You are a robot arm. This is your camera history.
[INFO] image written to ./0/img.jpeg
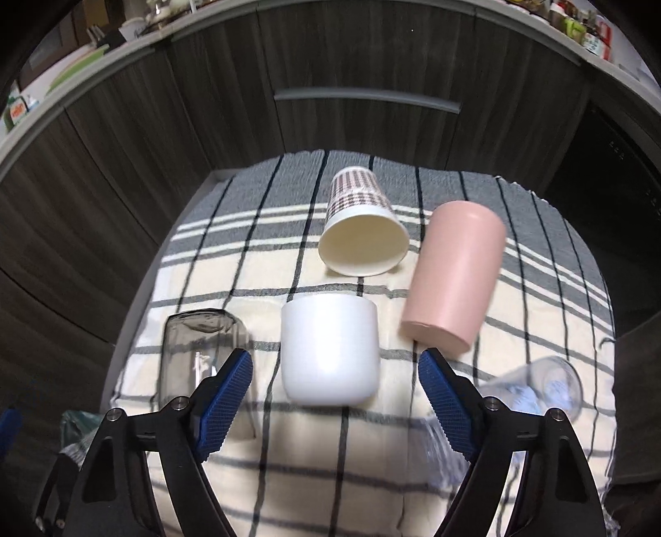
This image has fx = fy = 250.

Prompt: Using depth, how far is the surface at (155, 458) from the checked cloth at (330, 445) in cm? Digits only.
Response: 16.9

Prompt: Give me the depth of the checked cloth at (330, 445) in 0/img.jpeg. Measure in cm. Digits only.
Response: 16.4

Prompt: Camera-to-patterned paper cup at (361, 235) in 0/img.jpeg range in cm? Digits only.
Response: 19.3

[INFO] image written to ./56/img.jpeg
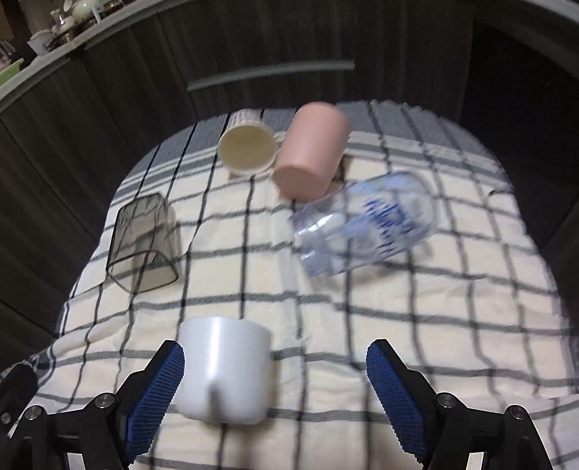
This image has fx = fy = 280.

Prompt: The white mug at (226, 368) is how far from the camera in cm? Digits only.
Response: 14.7

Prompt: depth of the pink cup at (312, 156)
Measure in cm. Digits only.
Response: 27.3

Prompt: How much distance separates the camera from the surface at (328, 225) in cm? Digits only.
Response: 20.9

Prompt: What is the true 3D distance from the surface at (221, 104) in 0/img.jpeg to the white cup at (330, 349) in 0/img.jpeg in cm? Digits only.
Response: 96.7

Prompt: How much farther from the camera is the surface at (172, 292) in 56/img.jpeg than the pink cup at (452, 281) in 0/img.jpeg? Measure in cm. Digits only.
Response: 9.8

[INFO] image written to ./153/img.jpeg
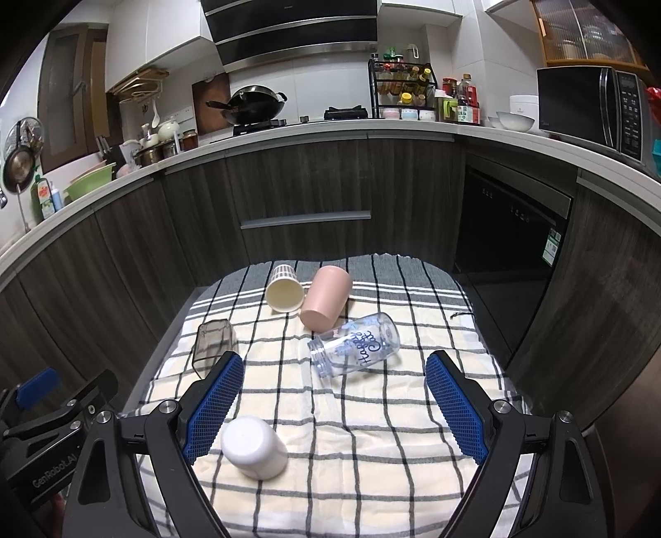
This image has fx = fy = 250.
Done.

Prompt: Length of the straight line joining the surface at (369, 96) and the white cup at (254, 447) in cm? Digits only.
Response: 161.8

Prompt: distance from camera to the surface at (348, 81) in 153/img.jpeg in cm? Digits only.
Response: 113.2

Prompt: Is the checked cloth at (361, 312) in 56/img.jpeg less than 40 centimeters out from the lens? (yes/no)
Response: yes

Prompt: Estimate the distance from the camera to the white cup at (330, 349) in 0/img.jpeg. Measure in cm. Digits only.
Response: 14.3

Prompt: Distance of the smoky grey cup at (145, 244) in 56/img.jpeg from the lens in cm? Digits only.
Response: 23.3

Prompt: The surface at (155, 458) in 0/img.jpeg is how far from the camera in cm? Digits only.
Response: 14.9

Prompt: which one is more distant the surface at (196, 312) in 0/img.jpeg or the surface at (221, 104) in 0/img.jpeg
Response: surface at (221, 104) in 0/img.jpeg

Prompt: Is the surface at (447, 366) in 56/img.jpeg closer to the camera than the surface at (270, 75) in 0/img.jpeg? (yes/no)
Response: yes

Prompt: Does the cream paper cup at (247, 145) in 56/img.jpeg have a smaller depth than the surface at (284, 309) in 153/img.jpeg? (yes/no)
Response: yes

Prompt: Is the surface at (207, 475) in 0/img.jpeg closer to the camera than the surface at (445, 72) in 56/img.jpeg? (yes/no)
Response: yes

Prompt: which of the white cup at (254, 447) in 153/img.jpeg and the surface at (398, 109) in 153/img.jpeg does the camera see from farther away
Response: surface at (398, 109) in 153/img.jpeg

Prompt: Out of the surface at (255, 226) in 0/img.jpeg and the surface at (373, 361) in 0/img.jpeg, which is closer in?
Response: surface at (373, 361) in 0/img.jpeg

